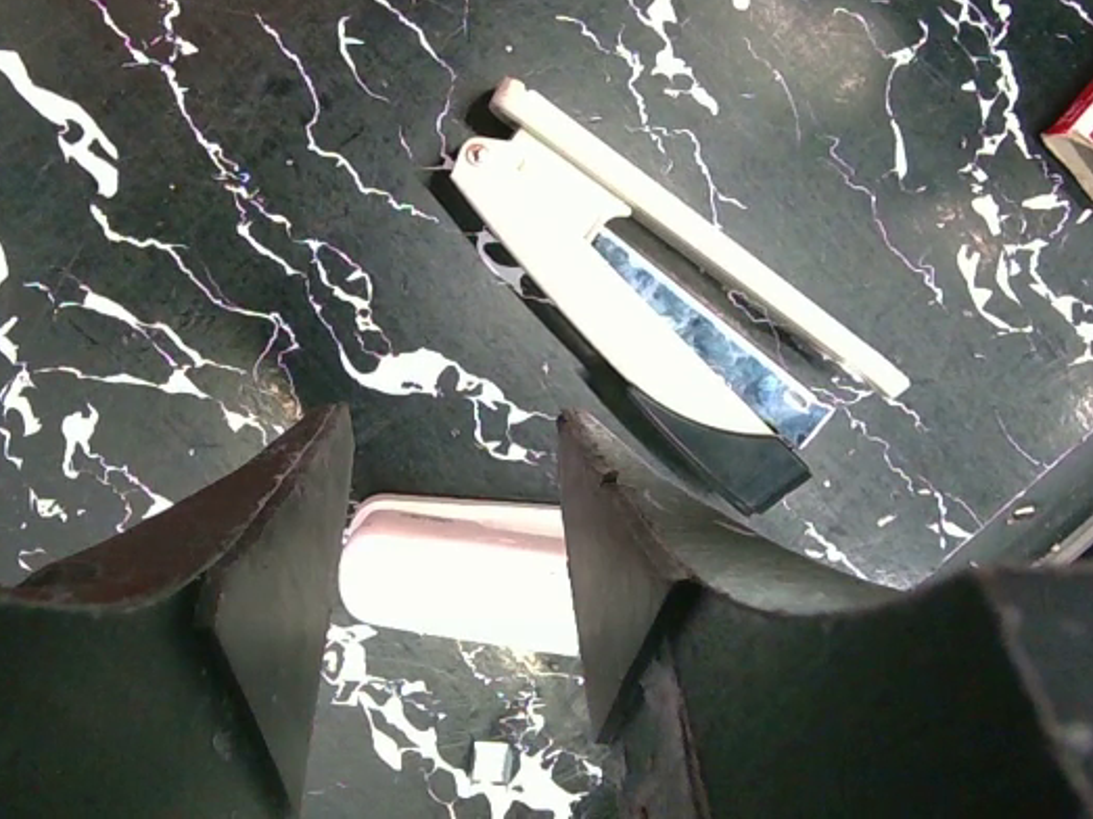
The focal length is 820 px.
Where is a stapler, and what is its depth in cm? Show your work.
Location: (548, 186)
Edge pixels: (458, 159), (811, 433)
Size in the image = √((811 − 458)² + (433 − 159)²) = 447 px
Actual size ≈ 13.5 cm
Depth = focal length × actual size ÷ size in the image = 820 × 13.5 ÷ 447 = 24.8 cm
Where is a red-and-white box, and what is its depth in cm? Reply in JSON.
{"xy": [1087, 138], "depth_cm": 25.8}
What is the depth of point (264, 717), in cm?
9.0
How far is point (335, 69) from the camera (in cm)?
24.7
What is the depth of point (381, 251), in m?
0.253
